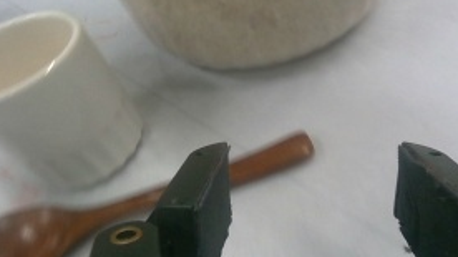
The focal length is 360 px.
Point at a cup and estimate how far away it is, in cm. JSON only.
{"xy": [29, 85], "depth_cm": 13.9}
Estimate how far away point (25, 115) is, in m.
0.146
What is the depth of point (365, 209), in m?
0.158
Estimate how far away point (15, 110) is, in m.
0.142
